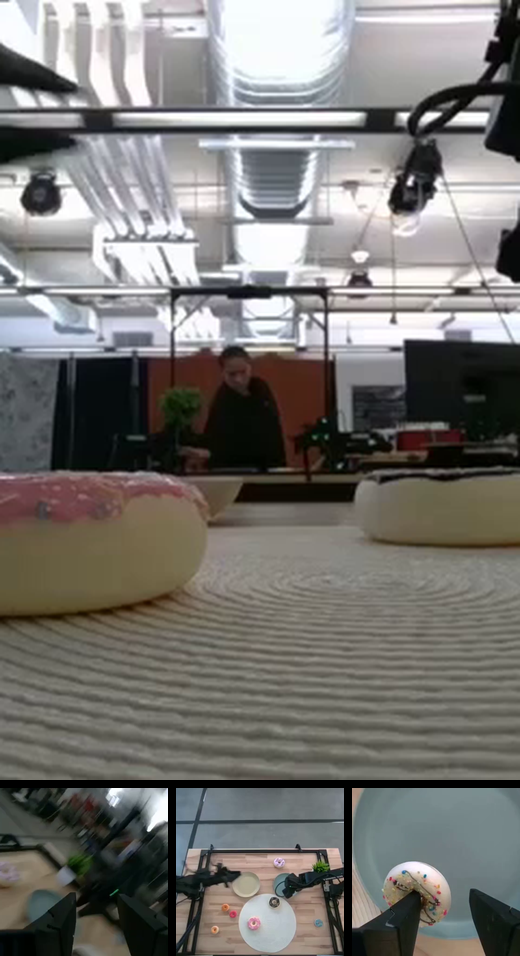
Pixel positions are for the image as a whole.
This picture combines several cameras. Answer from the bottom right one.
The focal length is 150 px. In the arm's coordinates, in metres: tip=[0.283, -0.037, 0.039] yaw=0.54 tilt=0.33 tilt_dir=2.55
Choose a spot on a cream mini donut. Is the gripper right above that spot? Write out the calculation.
Cream mini donut: pixel (420, 888)
Where the gripper would land: (448, 897)
Gap right in the picture ≈ -0.017 m
Gap up in the picture ≈ 0.009 m
Picture right, in the arm's axes = (cos(yaw), sin(yaw)) = (cos(0.54), sin(0.54)) = (0.858, 0.514)
Picture up, in the arm's axes = (-sin(yaw), cos(yaw)) = (-0.514, 0.858)
Move = gap right × picture right + gap up × picture up = -0.017 × (0.858, 0.514) + 0.009 × (-0.514, 0.858) = (-0.019, -0.001) m
Goal = tip + move = (0.283, -0.037) + (-0.019, -0.001) = (0.264, -0.038) m
Distance to move = √((-0.019)² + (-0.001)²) = 0.019 m
Lined up (within 0.02 m)? 0.019 < 0.02, so yes
